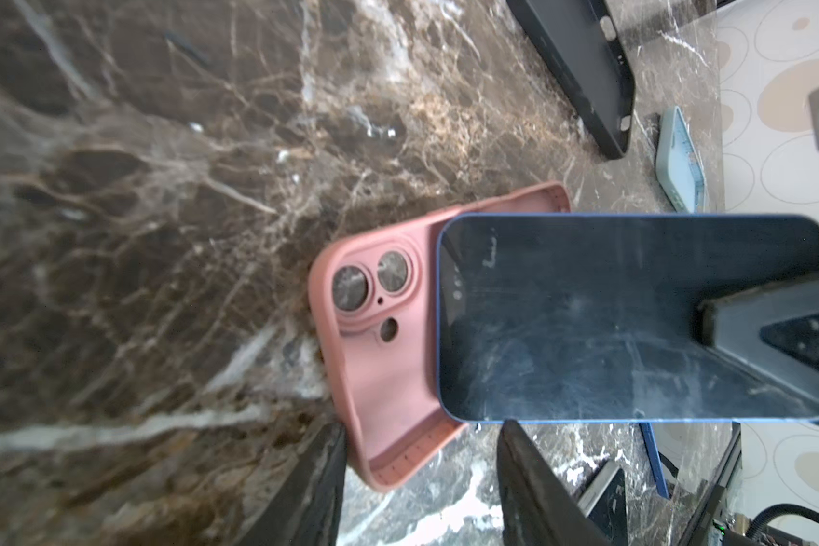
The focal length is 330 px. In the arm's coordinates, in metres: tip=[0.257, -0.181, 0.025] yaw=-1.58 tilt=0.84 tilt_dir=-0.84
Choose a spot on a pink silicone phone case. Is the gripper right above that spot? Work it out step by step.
Pink silicone phone case: at (382, 368)
Where the gripper would land: (386, 424)
Offset right in the image ≈ -0.002 m
Offset up in the image ≈ 0.017 m
Image right, in the arm's axes = (cos(yaw), sin(yaw)) = (cos(-1.58), sin(-1.58)) = (-0.009, -1.000)
Image up, in the arm's axes = (-sin(yaw), cos(yaw)) = (1.000, -0.009)
Move = offset right × image right + offset up × image up = -0.002 × (-0.009, -1.000) + 0.017 × (1.000, -0.009) = (0.017, 0.002) m
Goal = tip + move = (0.257, -0.181) + (0.017, 0.002) = (0.274, -0.179) m
Distance to move = √(0.017² + 0.002²) = 0.017 m
Lined up (within 0.02 m)? 0.017 < 0.02, so yes
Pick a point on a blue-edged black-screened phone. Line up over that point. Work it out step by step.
Blue-edged black-screened phone: at (587, 319)
Where the gripper would land: (386, 424)
Offset right in the image ≈ 0.062 m
Offset up in the image ≈ 0.031 m
Image right, in the arm's axes = (cos(yaw), sin(yaw)) = (cos(-1.58), sin(-1.58)) = (-0.009, -1.000)
Image up, in the arm's axes = (-sin(yaw), cos(yaw)) = (1.000, -0.009)
Move = offset right × image right + offset up × image up = 0.062 × (-0.009, -1.000) + 0.031 × (1.000, -0.009) = (0.030, -0.062) m
Goal = tip + move = (0.257, -0.181) + (0.030, -0.062) = (0.287, -0.243) m
Distance to move = √(0.030² + (-0.062)²) = 0.069 m
Lined up before moving (within 0.02 m)? 0.069 ≥ 0.02, so no
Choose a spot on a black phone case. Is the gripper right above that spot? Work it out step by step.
Black phone case: at (578, 52)
Where the gripper would land: (386, 424)
Offset right in the image ≈ 0.142 m
Offset up in the image ≈ 0.177 m
Image right, in the arm's axes = (cos(yaw), sin(yaw)) = (cos(-1.58), sin(-1.58)) = (-0.009, -1.000)
Image up, in the arm's axes = (-sin(yaw), cos(yaw)) = (1.000, -0.009)
Move = offset right × image right + offset up × image up = 0.142 × (-0.009, -1.000) + 0.177 × (1.000, -0.009) = (0.176, -0.144) m
Goal = tip + move = (0.257, -0.181) + (0.176, -0.144) = (0.433, -0.325) m
Distance to move = √(0.176² + (-0.144)²) = 0.227 m
Lined up (within 0.02 m)? 0.227 ≥ 0.02, so no
